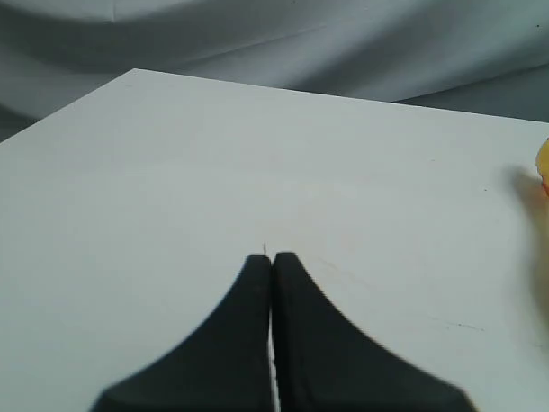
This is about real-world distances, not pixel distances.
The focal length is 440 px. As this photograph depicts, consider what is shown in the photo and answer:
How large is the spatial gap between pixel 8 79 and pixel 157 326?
1.036 meters

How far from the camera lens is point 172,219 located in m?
0.426

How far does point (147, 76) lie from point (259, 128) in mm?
261

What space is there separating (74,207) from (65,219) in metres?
0.018

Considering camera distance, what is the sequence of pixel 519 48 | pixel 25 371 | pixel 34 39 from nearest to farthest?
1. pixel 25 371
2. pixel 519 48
3. pixel 34 39

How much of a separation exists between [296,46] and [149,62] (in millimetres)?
339

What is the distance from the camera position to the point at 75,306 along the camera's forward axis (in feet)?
1.108

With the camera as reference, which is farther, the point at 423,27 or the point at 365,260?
the point at 423,27

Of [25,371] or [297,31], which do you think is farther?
[297,31]

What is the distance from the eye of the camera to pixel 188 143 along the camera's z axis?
0.549 metres

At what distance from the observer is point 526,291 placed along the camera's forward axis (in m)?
0.366

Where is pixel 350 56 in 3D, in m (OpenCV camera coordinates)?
(0.152, -0.299, 0.876)

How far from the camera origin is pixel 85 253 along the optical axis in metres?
0.384

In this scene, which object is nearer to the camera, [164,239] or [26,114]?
[164,239]

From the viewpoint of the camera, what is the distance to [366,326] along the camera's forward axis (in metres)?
0.334

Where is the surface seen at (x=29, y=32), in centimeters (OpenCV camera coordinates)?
(-56.1, -39.7, 99.8)

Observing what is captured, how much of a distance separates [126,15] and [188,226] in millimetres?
697

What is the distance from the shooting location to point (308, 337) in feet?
0.249

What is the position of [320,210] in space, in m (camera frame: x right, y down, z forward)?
(0.047, 0.004, 0.448)

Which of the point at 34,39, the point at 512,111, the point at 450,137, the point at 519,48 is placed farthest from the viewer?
the point at 34,39

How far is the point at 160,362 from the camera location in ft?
0.222

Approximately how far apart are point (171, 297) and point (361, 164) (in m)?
0.280

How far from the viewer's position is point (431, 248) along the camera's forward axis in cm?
40.6
